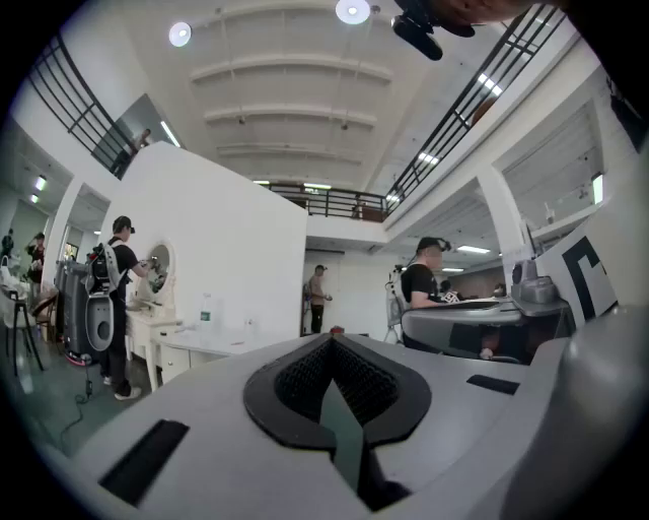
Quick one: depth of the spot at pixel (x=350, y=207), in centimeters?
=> Around 358.9 centimeters
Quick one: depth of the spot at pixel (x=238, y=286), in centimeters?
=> Around 127.7 centimeters
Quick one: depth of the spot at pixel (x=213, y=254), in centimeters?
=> Around 130.7 centimeters
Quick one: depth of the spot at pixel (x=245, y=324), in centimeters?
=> Around 108.0 centimeters
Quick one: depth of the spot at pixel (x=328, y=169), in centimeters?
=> Around 531.9 centimeters
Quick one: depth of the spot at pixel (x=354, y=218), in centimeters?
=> Around 329.6 centimeters
